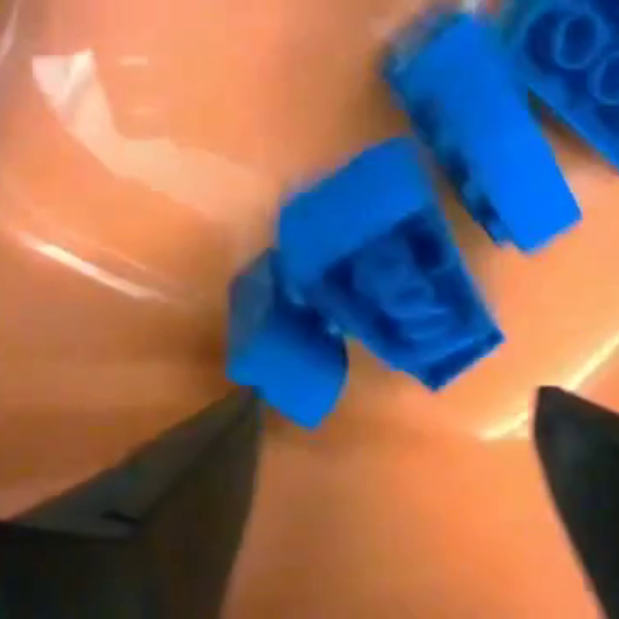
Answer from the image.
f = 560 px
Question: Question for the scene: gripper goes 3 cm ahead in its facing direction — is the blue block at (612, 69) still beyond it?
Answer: yes

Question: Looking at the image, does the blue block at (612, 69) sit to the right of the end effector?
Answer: yes

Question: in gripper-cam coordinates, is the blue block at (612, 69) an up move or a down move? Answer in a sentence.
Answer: The answer is up.

